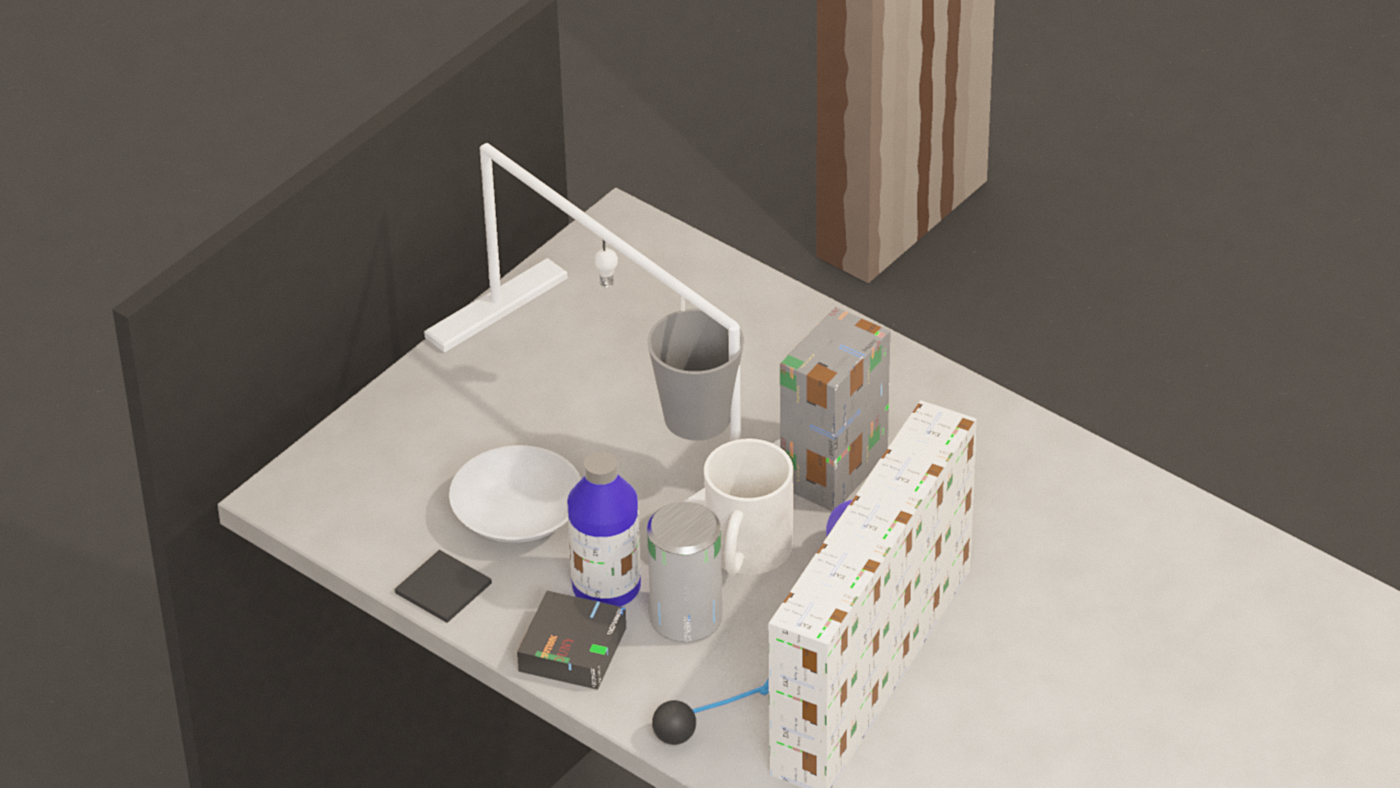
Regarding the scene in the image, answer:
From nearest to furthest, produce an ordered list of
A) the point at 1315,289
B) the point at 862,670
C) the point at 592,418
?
the point at 862,670
the point at 592,418
the point at 1315,289

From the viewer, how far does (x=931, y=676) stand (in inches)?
138.22

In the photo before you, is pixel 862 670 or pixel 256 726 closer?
pixel 862 670

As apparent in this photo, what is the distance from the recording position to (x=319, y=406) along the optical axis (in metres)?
3.899

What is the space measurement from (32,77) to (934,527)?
2559mm

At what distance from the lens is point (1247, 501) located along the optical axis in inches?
195.88

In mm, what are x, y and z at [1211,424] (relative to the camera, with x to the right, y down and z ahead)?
(666, 40, 5080)

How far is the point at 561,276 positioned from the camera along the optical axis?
3904 millimetres

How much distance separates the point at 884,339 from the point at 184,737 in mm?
893

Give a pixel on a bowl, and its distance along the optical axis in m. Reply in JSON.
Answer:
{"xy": [514, 493], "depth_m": 3.686}

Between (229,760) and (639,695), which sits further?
(229,760)

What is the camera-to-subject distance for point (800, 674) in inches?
130.63

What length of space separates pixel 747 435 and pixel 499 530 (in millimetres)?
266

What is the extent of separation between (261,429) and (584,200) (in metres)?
1.648

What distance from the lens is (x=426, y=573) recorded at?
360.8cm

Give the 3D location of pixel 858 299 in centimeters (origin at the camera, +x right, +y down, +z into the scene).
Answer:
(21.4, -12.8, 527.1)

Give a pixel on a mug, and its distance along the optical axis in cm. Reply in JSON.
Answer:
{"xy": [751, 504], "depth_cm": 354.6}

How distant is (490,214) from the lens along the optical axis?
379.2cm

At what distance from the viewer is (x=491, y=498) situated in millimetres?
3682
